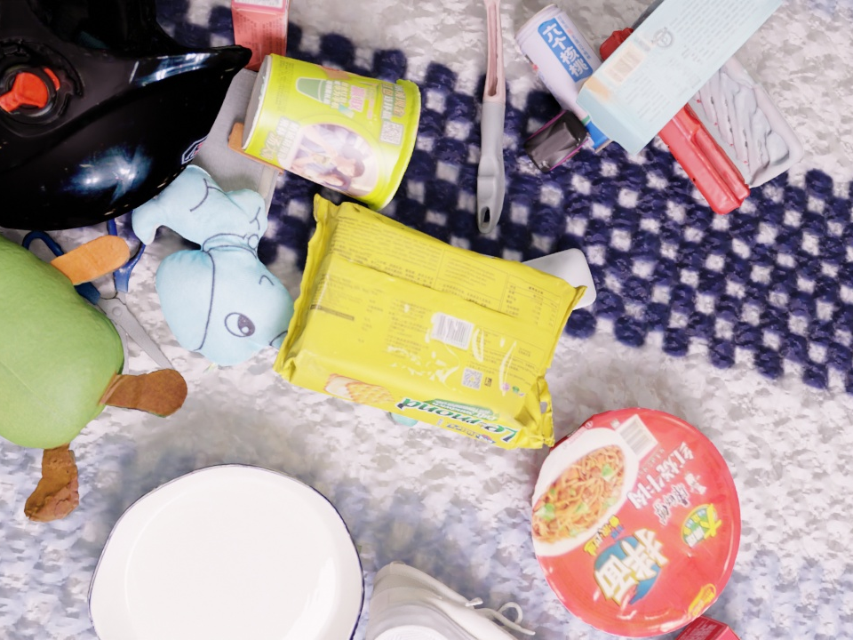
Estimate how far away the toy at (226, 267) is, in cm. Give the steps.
Edges: (183, 170), (250, 359)
Real size ≈ 16.5 cm
Apparent size = √((250 - 183)² + (359 - 170)²) = 201 px
Focal length ≈ 820 px
Distance from the camera = focal length · real size / apparent size = 820 · 16.5 / 201 = 67.3 cm
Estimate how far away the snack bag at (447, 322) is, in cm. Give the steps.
Edges: (299, 286), (551, 362)
Real size ≈ 21.8 cm
Apparent size = √((551 - 299)² + (362 - 286)²) = 263 px
Distance from the camera = focal length · real size / apparent size = 820 · 21.8 / 263 = 68.0 cm
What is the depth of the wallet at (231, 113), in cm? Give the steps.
Edges: (257, 72), (207, 172)
Real size ≈ 9.5 cm
Apparent size = √((257 - 207)² + (172 - 72)²) = 112 px
Distance from the camera = focal length · real size / apparent size = 820 · 9.5 / 112 = 69.6 cm
